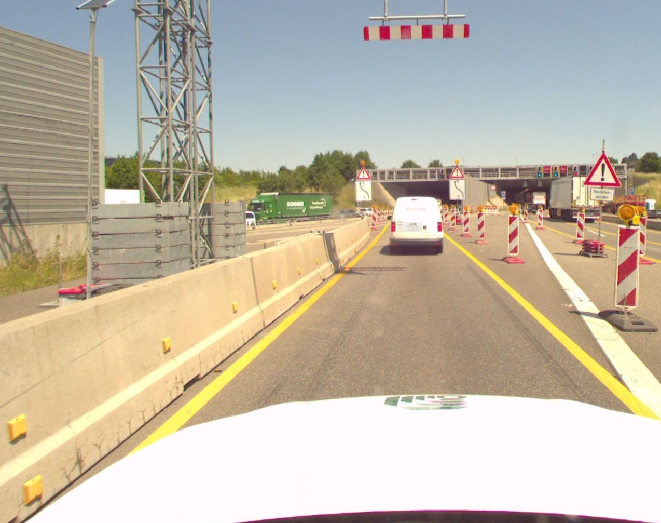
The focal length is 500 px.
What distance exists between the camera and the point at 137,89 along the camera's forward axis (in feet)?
30.5

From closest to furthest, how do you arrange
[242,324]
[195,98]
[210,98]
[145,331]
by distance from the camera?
[145,331] < [242,324] < [195,98] < [210,98]

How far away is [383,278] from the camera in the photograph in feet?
35.0

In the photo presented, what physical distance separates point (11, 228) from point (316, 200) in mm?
60605

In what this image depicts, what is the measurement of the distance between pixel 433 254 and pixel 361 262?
2.81 m

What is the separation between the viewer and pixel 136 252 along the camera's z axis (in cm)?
870

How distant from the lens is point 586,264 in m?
12.2

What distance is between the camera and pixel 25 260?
13.2m

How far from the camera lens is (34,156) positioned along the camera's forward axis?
45.5ft

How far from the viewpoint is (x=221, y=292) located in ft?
18.2

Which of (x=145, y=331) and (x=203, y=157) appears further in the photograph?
(x=203, y=157)

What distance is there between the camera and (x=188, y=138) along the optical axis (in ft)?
34.3

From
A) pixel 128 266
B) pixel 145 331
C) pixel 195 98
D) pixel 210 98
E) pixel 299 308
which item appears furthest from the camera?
pixel 210 98

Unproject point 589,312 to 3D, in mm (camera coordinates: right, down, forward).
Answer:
(3635, 723, 6607)

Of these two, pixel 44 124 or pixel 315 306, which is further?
pixel 44 124

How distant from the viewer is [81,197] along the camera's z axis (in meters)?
15.1

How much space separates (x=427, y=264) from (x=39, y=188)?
392 inches

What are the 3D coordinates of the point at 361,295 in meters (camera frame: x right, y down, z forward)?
(0.61, 0.57, 8.85)

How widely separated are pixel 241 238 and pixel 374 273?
3088 millimetres

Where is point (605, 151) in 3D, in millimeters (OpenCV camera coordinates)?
(8273, -3180, 13643)

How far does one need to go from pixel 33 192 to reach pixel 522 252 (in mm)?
13543

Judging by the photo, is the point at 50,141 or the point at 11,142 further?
the point at 50,141

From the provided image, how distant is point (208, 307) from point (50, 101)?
11.5 metres
